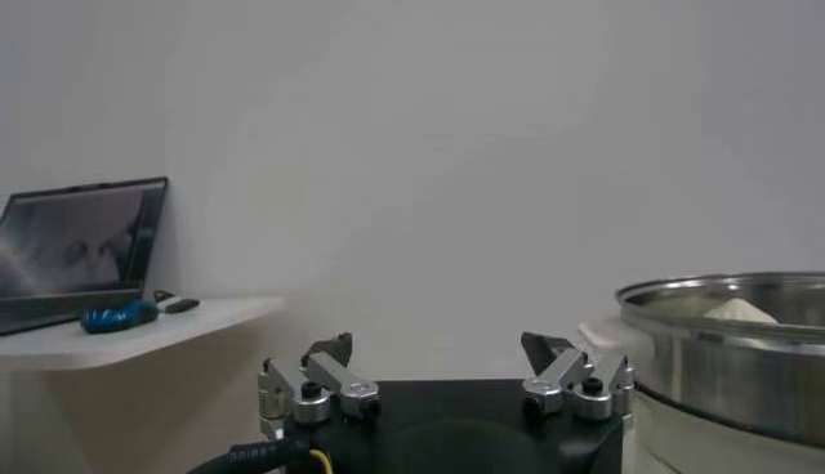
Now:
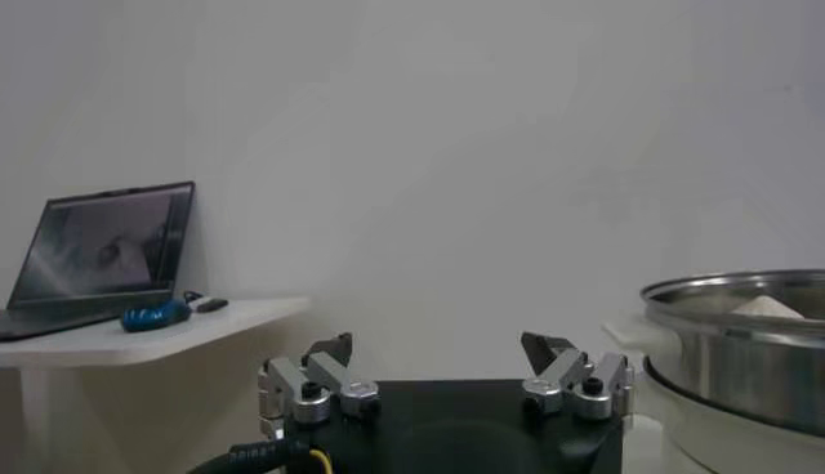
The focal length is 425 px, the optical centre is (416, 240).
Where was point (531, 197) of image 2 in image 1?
[511, 198]
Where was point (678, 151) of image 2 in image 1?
[656, 153]
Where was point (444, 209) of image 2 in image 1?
[423, 208]
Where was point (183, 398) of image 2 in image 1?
[154, 401]
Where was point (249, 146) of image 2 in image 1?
[225, 141]
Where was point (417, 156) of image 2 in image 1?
[396, 155]
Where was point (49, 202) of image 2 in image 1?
[13, 197]
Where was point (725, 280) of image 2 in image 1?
[699, 282]
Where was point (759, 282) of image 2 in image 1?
[732, 285]
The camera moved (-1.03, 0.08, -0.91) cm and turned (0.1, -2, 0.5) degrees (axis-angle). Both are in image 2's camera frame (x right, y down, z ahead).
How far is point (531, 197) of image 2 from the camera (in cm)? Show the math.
Same point in image 1: (511, 198)
Lens distortion: small
Corrected for the turn = (511, 198) rotated by (-0.1, 2, -0.5) degrees = (526, 197)
Shift in x = 526 − 531 = -5 px, too small to triangulate
Depth by eye ≈ 66.7 cm
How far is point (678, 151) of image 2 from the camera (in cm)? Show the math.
Same point in image 1: (656, 153)
Lens distortion: small
Corrected for the turn = (656, 153) rotated by (-0.1, 2, -0.5) degrees = (675, 150)
Shift in x = 675 − 678 = -3 px, too small to triangulate
Depth by eye ≈ 62.2 cm
